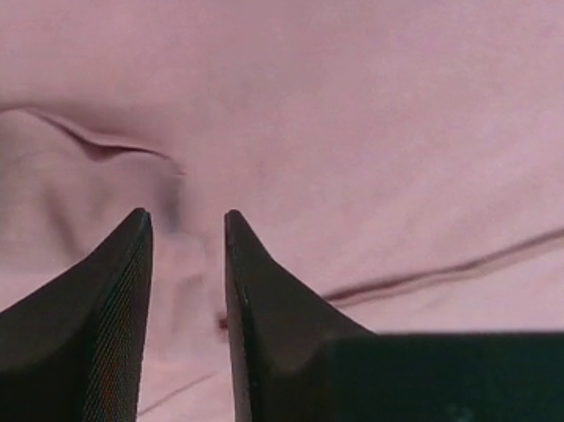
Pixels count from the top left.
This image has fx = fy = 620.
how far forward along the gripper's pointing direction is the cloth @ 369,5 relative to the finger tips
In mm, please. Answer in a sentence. The forward offset of the cloth @ 369,5 from the gripper's fingertips along the approach axis is 56 mm.
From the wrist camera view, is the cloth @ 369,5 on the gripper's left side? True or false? False
